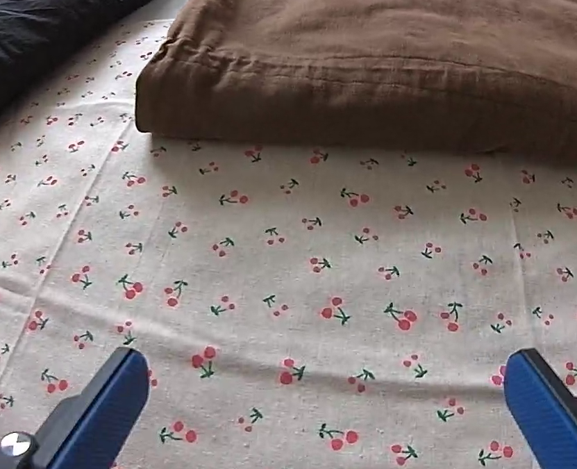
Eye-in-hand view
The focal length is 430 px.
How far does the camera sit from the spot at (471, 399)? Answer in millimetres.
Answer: In camera coordinates, the spot at (471, 399) has a depth of 170 millimetres.
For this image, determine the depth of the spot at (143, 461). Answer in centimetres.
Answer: From the lens, the spot at (143, 461) is about 16.6 centimetres away.
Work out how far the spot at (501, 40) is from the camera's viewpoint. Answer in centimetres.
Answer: The depth of the spot at (501, 40) is 29.8 centimetres.
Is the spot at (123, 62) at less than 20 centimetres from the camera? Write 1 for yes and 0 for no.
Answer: 0
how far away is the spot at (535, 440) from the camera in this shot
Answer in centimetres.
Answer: The distance from the camera to the spot at (535, 440) is 8.3 centimetres.
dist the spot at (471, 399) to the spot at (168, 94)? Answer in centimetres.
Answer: Taking depth into account, the spot at (471, 399) and the spot at (168, 94) are 26.6 centimetres apart.
